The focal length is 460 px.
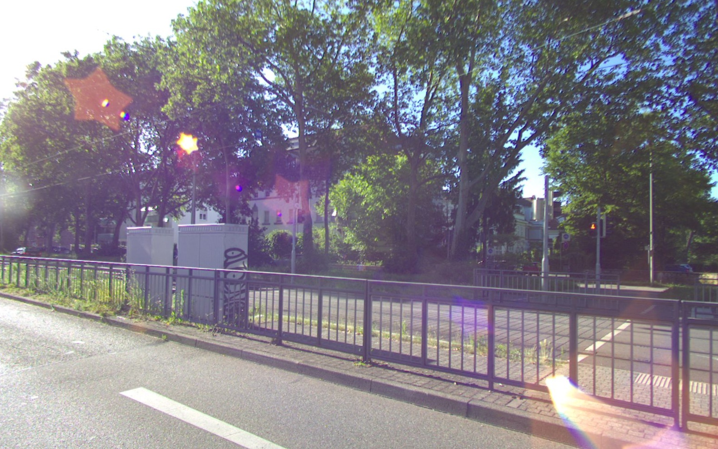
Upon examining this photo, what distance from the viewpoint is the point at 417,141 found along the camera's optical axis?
29.1 metres

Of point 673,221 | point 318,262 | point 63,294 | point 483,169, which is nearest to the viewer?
point 63,294

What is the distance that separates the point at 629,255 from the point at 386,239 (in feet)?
70.6

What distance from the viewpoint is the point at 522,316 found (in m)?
10.6

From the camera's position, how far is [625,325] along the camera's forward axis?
9.63 metres

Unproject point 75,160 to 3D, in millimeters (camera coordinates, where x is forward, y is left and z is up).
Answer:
(33078, 21334, 4702)

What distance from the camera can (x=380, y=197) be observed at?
43547 millimetres

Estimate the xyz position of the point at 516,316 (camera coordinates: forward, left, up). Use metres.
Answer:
(10.72, -3.54, -2.02)

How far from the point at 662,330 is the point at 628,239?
34352mm

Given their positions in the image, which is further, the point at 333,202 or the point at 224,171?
the point at 333,202

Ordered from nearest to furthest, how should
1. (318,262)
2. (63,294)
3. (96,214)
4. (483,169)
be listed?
(63,294) < (483,169) < (318,262) < (96,214)

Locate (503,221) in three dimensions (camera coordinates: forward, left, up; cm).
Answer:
(5118, -1550, 31)

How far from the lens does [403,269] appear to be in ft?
92.0

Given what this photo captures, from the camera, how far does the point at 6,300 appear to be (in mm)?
10911

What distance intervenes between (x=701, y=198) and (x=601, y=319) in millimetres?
43171

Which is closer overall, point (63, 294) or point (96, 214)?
point (63, 294)

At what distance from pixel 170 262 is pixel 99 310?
1.58 metres

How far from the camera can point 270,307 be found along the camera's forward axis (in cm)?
1090

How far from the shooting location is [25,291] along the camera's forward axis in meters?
11.4

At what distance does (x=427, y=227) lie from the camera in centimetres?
4435

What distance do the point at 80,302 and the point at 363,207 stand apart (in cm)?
3660

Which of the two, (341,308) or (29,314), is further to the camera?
(341,308)

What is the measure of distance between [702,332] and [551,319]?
248 cm
